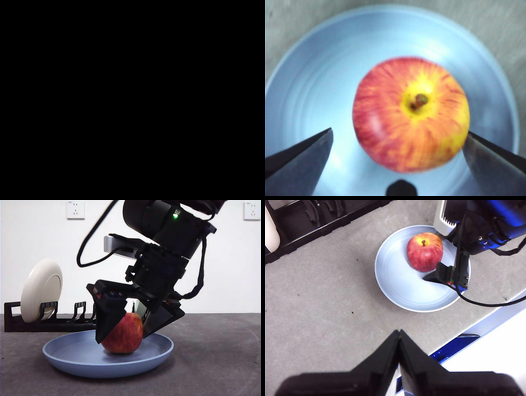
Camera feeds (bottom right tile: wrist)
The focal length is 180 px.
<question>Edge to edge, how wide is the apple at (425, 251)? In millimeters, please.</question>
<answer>75 millimeters</answer>
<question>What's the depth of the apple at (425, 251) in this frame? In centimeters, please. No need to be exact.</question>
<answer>37 centimeters</answer>
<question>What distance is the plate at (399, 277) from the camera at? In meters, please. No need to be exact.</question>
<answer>0.40 meters</answer>
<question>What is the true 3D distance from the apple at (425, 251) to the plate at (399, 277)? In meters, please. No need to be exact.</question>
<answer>0.08 meters</answer>
